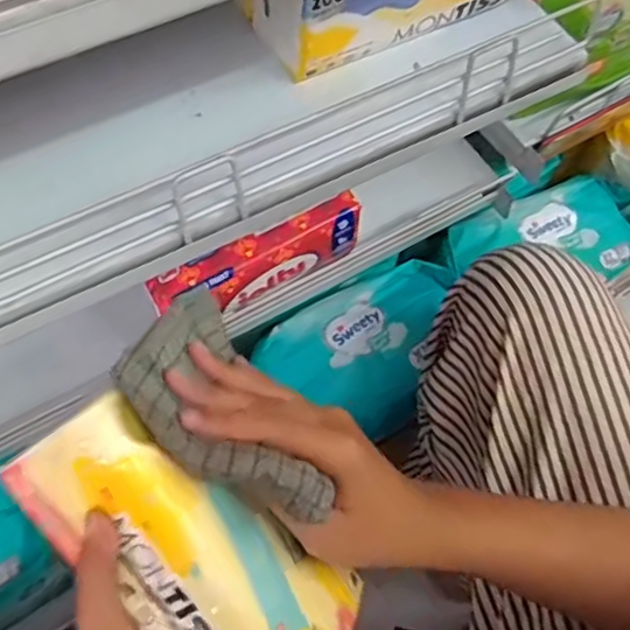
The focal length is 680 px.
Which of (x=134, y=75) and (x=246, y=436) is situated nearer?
(x=246, y=436)

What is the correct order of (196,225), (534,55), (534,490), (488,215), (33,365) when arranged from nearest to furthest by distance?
(196,225)
(534,490)
(534,55)
(33,365)
(488,215)

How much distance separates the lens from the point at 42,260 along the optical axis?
1.331ft

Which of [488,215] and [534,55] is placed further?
[488,215]

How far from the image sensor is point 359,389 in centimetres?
68.0

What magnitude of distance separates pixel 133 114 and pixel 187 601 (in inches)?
14.96

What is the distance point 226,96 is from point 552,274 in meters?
0.292

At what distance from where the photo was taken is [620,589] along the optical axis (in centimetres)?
41.6

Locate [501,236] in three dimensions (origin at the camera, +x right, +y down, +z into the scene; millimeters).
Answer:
(197, -86, 734)

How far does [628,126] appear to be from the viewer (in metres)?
0.747

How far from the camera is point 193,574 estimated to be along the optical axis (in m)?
0.344

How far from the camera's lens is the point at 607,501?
1.577 ft

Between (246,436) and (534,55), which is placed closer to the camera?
(246,436)

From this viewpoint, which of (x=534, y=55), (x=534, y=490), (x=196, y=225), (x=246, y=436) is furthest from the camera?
(x=534, y=55)

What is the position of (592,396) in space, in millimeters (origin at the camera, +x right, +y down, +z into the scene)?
(190, 53, 495)

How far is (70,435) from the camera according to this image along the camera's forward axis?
0.336 metres

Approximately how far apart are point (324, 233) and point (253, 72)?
14.4 centimetres

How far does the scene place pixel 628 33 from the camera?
60.2 centimetres

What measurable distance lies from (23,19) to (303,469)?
0.238 meters

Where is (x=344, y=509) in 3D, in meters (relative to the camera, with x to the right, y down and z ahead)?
(0.014, 0.097, 0.367)

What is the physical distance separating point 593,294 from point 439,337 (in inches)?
5.57

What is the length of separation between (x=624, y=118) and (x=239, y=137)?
17.60 inches

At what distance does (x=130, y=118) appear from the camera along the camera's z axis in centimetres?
55.8
